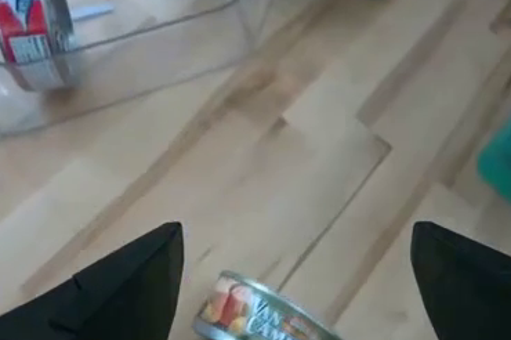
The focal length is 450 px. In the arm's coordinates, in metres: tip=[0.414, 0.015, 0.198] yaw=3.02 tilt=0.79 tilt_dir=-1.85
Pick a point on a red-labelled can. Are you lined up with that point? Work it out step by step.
Red-labelled can: at (24, 25)
Where the gripper would land if lowered vertically: (242, 305)
Gap right in the image ≈ -0.139 m
Gap up in the image ≈ 0.163 m
Image right, in the arm's axes = (cos(yaw), sin(yaw)) = (cos(3.02), sin(3.02)) = (-0.993, 0.121)
Image up, in the arm's axes = (-sin(yaw), cos(yaw)) = (-0.121, -0.993)
Move = gap right * image right + gap up * image up = -0.139 * (-0.993, 0.121) + 0.163 * (-0.121, -0.993) = (0.118, -0.179) m
New position = tip + move = (0.414, 0.015) + (0.118, -0.179) = (0.532, -0.164) m
Length of the move = sqrt(0.118^2 + (-0.179)^2) = 0.214 m
Lined up (within 0.02 m)? 0.214 >= 0.02, so no
